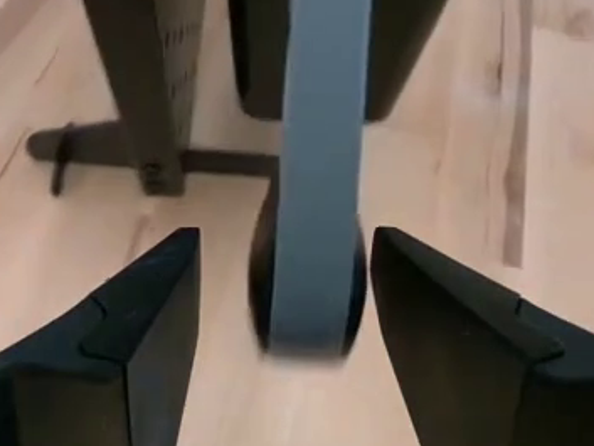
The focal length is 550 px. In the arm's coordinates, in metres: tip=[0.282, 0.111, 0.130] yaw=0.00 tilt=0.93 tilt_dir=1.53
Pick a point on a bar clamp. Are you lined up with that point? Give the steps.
Bar clamp: at (320, 103)
Where the gripper would land if lowered straight down: (298, 254)
Offset right in the image ≈ -0.002 m
Offset up in the image ≈ 0.004 m
Image right, in the arm's axes = (cos(yaw), sin(yaw)) = (cos(0.00), sin(0.00)) = (1.000, 0.000)
Image up, in the arm's axes = (-sin(yaw), cos(yaw)) = (0.000, 1.000)
Move = offset right · image right + offset up · image up = -0.002 · (1.000, 0.000) + 0.004 · (0.000, 1.000) = (-0.002, 0.004) m
Goal = tip + move = (0.282, 0.111) + (-0.002, 0.004) = (0.280, 0.115) m
Length of the move = √((-0.002)² + 0.004²) = 0.004 m
Lined up (within 0.02 m)? 0.004 < 0.02, so yes
